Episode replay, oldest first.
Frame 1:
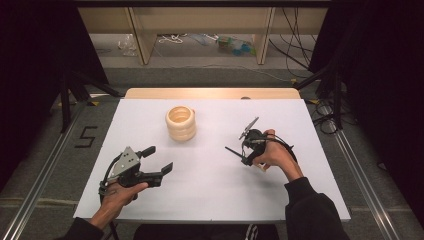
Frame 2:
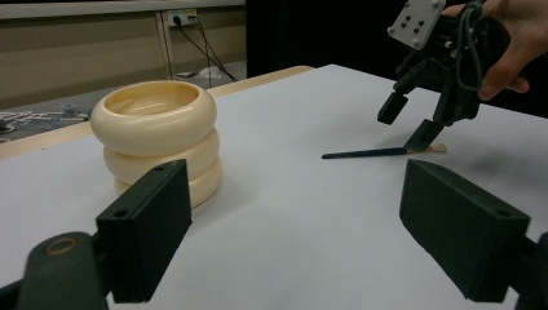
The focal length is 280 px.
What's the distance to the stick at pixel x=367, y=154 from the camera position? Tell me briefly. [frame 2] 0.355m.
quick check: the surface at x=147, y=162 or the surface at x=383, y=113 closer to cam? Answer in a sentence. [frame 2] The surface at x=147, y=162 is the nearer one.
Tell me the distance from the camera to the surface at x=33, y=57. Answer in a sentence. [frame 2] It's roughly 1.257m from the lens.
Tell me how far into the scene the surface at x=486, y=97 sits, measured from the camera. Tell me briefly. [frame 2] 0.270m, roughly.
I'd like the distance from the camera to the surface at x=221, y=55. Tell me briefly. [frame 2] Roughly 1.736m.
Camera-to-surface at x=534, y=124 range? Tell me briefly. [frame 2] Around 0.448m.
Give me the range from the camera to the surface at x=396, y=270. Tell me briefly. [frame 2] Depth: 0.217m.
